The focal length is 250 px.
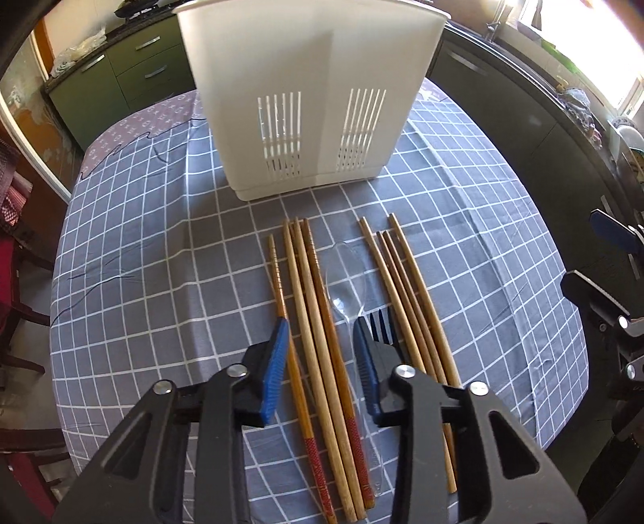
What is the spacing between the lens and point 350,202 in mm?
201

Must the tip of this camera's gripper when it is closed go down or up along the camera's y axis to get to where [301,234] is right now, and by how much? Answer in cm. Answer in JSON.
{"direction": "up", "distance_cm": 5.7}

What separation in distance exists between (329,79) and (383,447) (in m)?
0.230

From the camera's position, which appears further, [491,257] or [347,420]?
[491,257]

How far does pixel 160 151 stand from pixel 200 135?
0.050 metres

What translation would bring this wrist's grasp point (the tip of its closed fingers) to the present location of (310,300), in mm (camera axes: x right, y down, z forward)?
(-6, -11, 35)

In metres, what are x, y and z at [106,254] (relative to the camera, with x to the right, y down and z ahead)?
(-0.200, -0.009, 0.169)

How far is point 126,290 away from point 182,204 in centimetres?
8.9

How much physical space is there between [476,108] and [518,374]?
0.746 m

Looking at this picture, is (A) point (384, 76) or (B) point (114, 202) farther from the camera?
(B) point (114, 202)

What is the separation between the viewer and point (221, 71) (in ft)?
0.279

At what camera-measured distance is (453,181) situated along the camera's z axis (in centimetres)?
22.2

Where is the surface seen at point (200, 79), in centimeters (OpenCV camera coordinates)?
(-5.9, -9.2, 8.7)

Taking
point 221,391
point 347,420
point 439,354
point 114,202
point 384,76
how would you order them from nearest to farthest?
point 221,391, point 384,76, point 347,420, point 439,354, point 114,202

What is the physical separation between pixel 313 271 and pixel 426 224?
4.23 inches

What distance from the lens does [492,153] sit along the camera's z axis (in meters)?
0.258

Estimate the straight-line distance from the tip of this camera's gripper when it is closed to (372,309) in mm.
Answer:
54

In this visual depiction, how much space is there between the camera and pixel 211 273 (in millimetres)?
171

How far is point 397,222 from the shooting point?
193 mm

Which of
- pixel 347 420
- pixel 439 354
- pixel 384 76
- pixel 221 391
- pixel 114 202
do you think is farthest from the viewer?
pixel 114 202

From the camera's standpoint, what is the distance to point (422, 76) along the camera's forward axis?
0.112 metres

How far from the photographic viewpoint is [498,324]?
16.9 cm

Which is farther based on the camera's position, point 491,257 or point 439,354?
point 491,257

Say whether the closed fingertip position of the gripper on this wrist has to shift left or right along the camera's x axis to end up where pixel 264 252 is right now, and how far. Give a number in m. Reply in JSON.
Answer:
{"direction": "left", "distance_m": 0.041}

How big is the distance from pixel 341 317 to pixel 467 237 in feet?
0.457

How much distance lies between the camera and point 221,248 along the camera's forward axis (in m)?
0.178

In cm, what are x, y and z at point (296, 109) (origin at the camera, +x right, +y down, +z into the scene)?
(-1.4, -8.9, 12.2)
